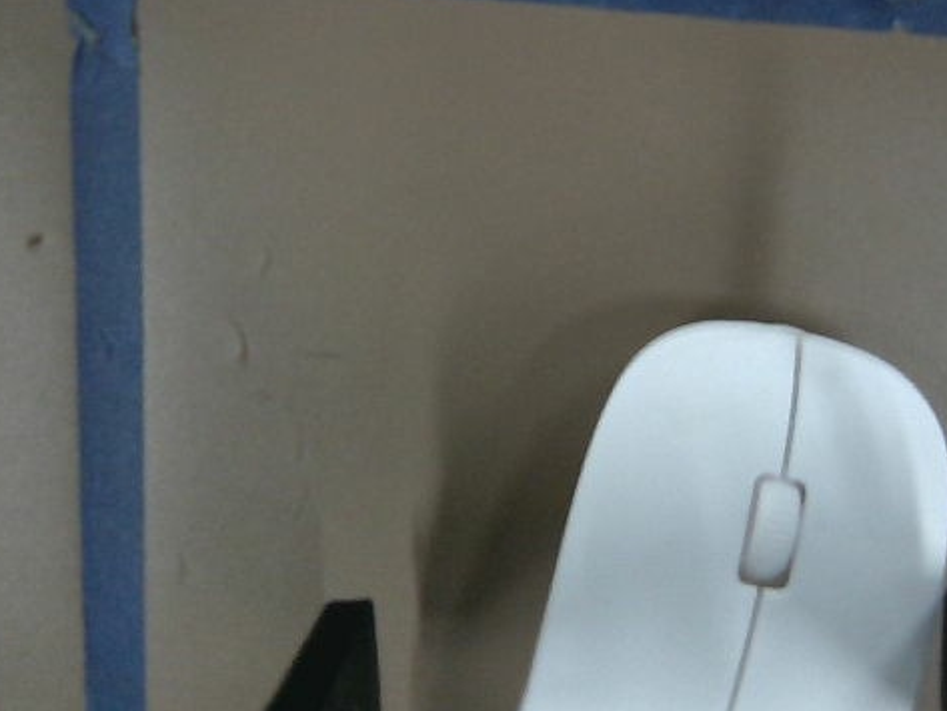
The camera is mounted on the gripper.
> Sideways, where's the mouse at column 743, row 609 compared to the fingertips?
right 11 mm
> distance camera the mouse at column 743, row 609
about 133 mm
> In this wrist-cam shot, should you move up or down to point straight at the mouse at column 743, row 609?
up
